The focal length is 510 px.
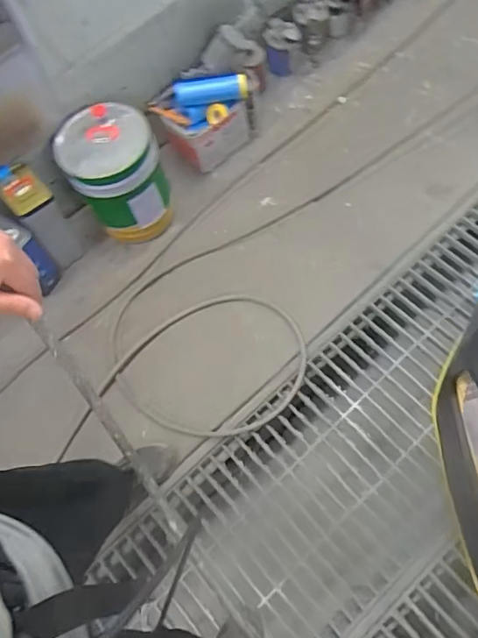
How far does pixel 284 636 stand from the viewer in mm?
1275

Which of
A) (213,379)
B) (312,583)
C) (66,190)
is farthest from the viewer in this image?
(66,190)

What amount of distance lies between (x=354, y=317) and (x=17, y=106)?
117.4cm

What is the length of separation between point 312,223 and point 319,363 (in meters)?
0.49

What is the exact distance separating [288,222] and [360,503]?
2.983ft

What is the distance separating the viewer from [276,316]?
156.3 centimetres

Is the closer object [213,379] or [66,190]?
[213,379]

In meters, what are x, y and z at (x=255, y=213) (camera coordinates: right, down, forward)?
(0.055, -0.361, 1.755)

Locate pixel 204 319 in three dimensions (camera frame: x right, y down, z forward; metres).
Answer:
(-0.109, 0.001, 1.616)

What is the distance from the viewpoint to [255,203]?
1.76m

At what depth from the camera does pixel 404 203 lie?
1.69m

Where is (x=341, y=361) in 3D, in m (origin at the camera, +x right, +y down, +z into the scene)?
(0.307, 0.127, 1.528)

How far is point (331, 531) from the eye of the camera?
134.6 centimetres

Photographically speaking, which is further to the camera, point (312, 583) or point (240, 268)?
point (240, 268)

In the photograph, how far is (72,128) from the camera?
1.52 meters

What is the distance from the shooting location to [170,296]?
1673 mm

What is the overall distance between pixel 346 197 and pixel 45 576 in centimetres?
149.8

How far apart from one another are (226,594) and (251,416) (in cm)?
46.1

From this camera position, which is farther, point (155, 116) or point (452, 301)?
point (155, 116)

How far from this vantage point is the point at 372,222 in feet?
5.51

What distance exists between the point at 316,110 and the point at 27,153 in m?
1.02

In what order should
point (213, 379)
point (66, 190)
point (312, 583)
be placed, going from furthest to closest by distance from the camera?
point (66, 190)
point (213, 379)
point (312, 583)

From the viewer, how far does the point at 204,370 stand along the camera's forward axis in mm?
1550
